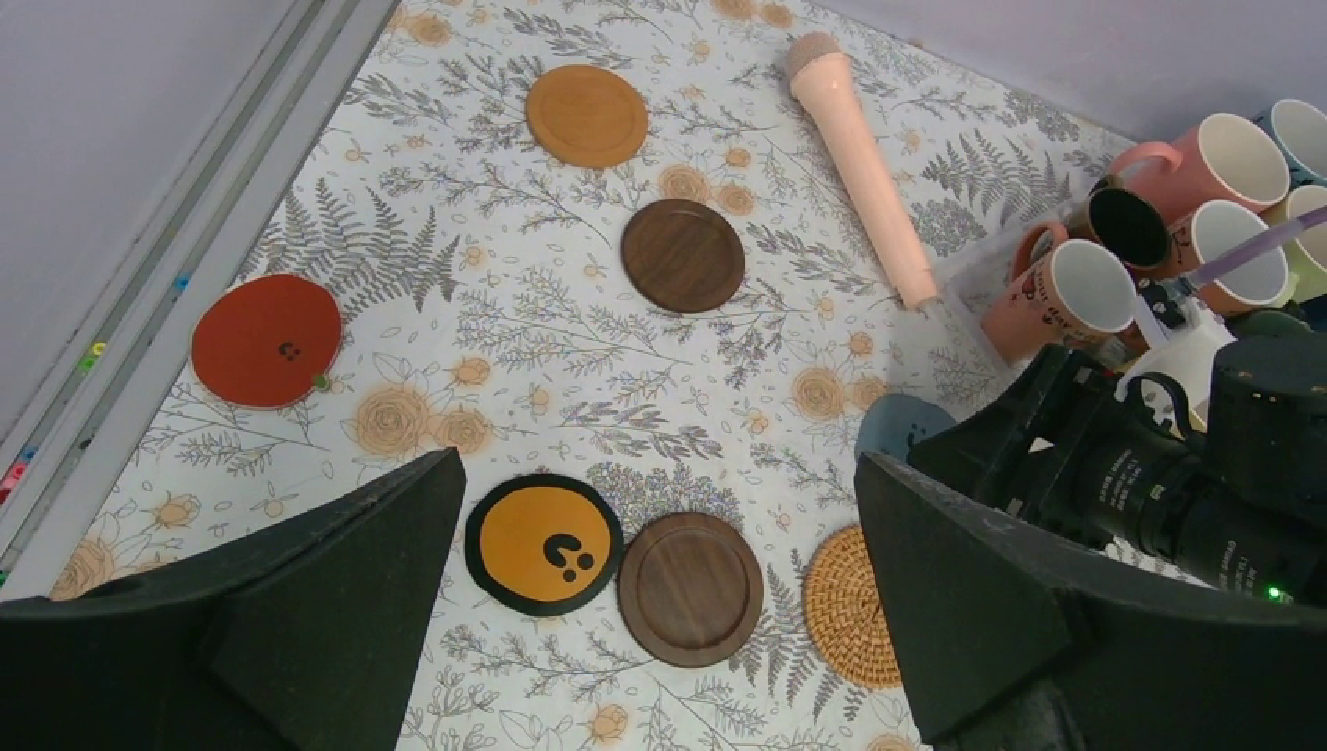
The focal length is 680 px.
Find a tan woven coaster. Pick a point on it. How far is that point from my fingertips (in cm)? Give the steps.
Where the fingertips would meet: pixel (656, 467), depth ≈ 14.9 cm
Tan woven coaster: pixel (841, 598), depth ≈ 42.1 cm
Forward = object depth - fingertip depth = 42.1 - 14.9 = 27.2 cm
Right of the fingertips ≈ 11.2 cm
Down from the fingertips ≈ 11.7 cm
Straight-line distance = √(forward² + right² + down²) = √(27.2² + 11.2² + 11.7²) = 31.7 cm
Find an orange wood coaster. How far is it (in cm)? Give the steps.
Pixel: (587, 116)
Edges: (527, 97), (643, 135)
Size in pixels = √((643 - 527)² + (135 - 97)²) = 122 px
Actual size ≈ 8.9 cm
Distance = focal length · actual size / size in pixels = 680 · 8.9 / 122 = 49.6 cm
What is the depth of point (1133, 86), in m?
0.617
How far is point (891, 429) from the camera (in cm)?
47.3
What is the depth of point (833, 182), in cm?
53.8
